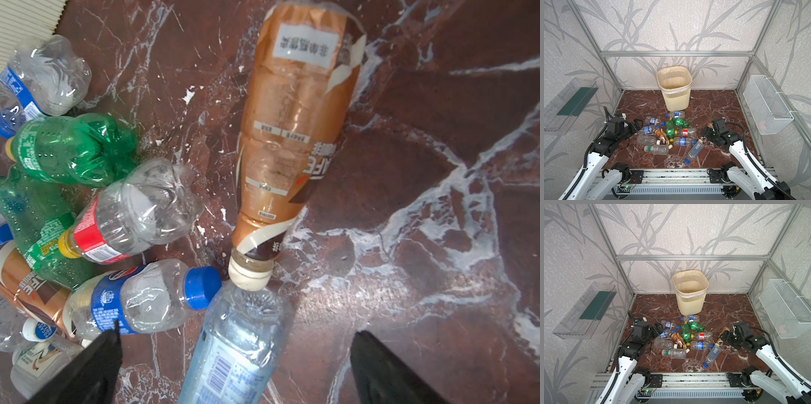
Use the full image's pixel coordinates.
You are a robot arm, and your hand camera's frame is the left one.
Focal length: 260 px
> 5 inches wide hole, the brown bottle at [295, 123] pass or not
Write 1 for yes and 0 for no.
1
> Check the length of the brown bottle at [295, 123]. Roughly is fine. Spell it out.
Six inches.
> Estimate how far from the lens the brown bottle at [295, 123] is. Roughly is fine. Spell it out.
Five inches.
